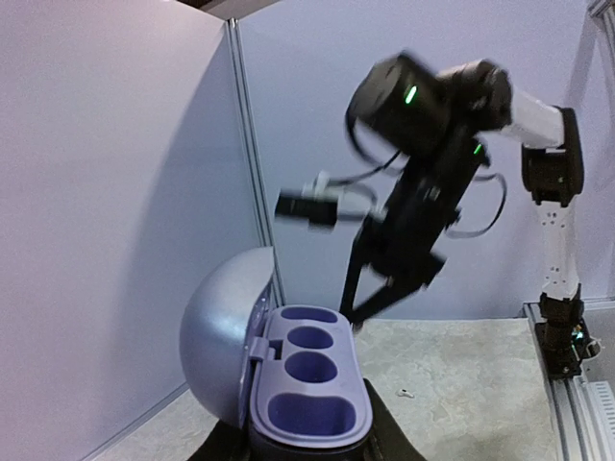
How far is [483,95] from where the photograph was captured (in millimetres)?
230

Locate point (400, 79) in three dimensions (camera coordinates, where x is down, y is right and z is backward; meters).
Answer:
(-0.102, 0.067, -0.206)

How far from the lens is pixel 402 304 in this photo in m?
0.86

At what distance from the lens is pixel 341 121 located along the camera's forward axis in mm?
825

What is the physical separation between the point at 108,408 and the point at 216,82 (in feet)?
2.78

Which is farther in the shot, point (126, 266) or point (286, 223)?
point (286, 223)

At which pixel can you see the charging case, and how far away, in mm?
(360, 413), 62 mm

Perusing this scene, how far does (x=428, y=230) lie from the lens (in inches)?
9.79

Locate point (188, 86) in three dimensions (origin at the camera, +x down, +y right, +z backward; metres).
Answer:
(-0.353, -0.294, -0.744)

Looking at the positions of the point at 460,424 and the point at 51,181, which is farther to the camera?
the point at 51,181

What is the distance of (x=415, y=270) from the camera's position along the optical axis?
0.25 meters

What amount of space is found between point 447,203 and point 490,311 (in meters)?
0.68

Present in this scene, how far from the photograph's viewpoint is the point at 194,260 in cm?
74.8

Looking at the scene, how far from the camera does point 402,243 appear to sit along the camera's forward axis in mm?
248

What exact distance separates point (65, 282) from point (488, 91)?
647mm

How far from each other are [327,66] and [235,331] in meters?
0.86

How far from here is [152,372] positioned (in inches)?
23.56

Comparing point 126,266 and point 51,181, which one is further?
point 126,266
